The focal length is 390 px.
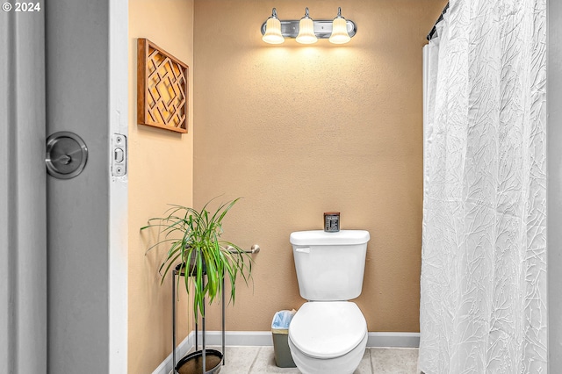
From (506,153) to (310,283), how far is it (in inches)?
55.8

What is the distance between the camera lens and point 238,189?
8.13ft

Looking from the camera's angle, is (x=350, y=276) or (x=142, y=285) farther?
(x=350, y=276)

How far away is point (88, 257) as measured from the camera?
358mm

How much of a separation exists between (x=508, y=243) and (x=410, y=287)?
1.49 m

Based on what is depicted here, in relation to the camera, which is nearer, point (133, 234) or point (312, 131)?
point (133, 234)

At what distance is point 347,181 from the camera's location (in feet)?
7.98

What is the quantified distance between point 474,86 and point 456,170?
38 centimetres

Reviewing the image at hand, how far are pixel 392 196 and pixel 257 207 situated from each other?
850mm

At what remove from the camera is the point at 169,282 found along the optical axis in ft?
7.02

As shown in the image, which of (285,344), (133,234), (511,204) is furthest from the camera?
(285,344)

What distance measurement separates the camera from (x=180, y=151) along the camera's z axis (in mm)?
2299

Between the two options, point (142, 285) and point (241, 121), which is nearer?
point (142, 285)

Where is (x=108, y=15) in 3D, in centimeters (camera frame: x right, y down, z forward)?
(-16, -16, 35)

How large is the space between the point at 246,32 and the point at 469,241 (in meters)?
1.85

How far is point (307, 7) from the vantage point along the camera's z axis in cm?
244

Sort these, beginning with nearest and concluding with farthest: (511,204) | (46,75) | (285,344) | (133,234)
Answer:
(46,75) → (511,204) → (133,234) → (285,344)

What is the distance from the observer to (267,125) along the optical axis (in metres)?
2.45

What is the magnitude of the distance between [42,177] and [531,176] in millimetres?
943

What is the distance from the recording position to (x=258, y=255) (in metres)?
2.48

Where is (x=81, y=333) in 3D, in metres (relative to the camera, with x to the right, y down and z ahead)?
(-0.18, 0.13, 0.35)

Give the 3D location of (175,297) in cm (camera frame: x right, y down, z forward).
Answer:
(-57, 60, 211)

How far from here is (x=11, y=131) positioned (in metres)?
0.33
